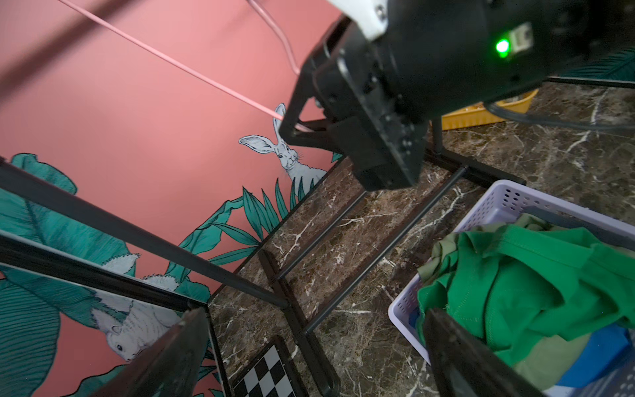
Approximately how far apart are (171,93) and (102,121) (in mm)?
140

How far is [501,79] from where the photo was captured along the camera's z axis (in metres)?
0.076

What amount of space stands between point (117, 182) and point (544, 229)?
0.853 m

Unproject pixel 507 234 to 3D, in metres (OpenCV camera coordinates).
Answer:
(0.255, 0.051, 0.290)

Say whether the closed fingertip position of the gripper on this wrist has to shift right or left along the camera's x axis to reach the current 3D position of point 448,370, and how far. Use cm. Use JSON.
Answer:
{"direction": "right", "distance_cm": 4.9}

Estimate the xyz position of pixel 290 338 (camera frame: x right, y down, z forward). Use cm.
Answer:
(-5.1, 33.3, 54.2)

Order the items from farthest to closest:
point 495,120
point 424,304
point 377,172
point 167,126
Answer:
point 495,120 > point 167,126 > point 424,304 > point 377,172

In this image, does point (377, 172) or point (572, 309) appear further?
point (572, 309)

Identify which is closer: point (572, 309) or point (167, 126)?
point (572, 309)

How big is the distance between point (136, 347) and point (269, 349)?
11.52 inches

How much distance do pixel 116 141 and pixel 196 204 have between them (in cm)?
21.8

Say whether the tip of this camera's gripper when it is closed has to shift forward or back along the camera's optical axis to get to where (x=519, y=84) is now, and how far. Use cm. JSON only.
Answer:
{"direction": "back", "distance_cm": 2.0}

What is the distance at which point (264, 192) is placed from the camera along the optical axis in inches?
28.39

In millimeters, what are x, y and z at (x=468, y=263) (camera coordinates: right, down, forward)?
(247, 104, 351)

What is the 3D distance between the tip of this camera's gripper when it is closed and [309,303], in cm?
52.2

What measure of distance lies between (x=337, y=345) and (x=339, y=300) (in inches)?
3.40

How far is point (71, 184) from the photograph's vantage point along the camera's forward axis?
459mm

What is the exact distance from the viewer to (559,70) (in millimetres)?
71

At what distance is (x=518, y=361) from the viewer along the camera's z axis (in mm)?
297

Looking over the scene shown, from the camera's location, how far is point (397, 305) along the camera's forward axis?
0.407 m

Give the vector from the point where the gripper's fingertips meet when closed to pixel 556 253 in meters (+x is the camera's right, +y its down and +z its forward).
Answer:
(0.289, 0.017, 0.168)

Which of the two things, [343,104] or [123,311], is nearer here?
[343,104]

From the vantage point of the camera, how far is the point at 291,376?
0.470m

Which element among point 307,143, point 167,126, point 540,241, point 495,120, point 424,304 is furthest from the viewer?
point 495,120

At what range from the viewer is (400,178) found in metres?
0.100

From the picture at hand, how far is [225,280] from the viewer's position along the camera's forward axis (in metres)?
0.406

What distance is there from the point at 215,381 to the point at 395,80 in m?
0.777
